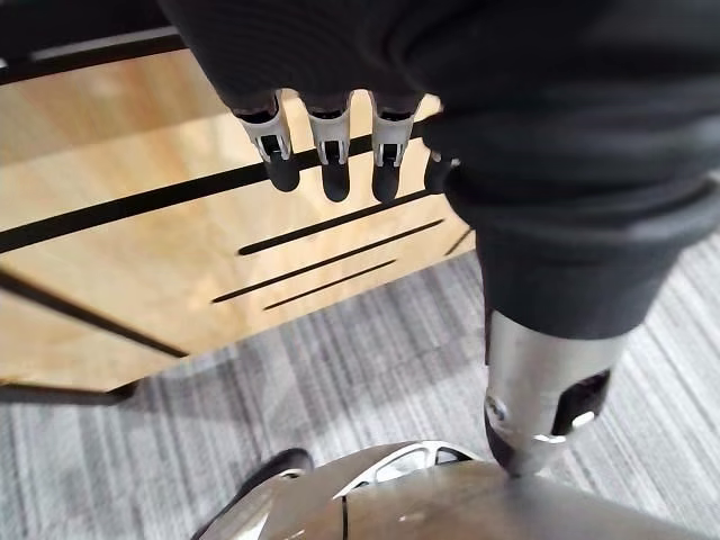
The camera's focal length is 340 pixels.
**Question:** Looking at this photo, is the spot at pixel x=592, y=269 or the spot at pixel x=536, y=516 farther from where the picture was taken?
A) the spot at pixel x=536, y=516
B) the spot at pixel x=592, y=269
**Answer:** A)

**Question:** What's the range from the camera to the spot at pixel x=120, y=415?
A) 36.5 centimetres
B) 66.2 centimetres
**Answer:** B)

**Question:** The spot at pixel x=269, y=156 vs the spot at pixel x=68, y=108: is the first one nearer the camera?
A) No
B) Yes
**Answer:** B)

